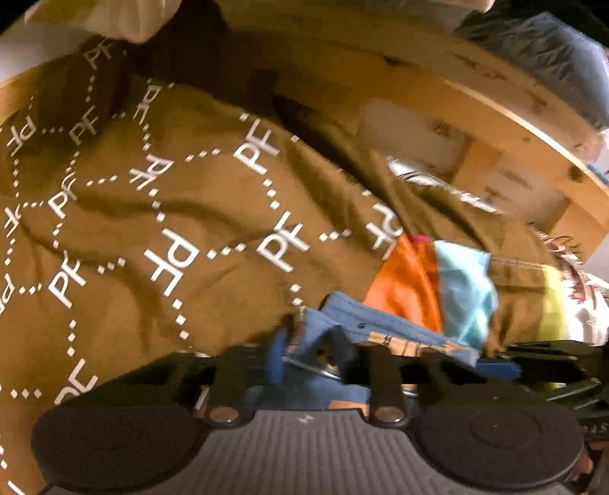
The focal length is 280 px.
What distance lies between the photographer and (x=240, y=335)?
0.519 feet

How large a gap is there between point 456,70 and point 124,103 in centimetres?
35.8

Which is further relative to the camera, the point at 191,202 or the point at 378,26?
the point at 378,26

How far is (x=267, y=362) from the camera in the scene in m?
0.09

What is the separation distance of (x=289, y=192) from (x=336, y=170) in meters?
0.04

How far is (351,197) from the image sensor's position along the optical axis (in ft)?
0.61

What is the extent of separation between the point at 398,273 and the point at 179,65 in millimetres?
261

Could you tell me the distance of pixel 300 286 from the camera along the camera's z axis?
178mm

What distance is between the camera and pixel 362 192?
0.627 feet

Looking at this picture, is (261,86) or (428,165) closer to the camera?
(261,86)

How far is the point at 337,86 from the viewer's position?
30.2 centimetres

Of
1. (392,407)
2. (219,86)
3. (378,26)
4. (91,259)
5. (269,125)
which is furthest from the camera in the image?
(378,26)

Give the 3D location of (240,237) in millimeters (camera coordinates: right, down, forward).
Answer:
(-40, -15, 165)

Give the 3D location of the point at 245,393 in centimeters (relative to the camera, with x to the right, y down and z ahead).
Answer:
(-1.6, 3.4, 6.7)

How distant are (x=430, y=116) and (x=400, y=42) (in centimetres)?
10.1

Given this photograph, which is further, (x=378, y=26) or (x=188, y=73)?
(x=378, y=26)

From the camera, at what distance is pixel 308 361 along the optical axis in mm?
143

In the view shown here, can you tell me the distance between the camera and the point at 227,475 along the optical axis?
1.56 inches

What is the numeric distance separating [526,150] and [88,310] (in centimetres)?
45.9

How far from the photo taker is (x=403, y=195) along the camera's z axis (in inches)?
9.70

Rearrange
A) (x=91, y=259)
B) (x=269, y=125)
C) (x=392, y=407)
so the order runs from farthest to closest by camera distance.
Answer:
(x=269, y=125)
(x=91, y=259)
(x=392, y=407)

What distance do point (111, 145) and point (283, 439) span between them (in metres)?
0.22

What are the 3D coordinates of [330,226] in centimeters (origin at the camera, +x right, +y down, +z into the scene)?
(1.5, -2.4, 18.9)
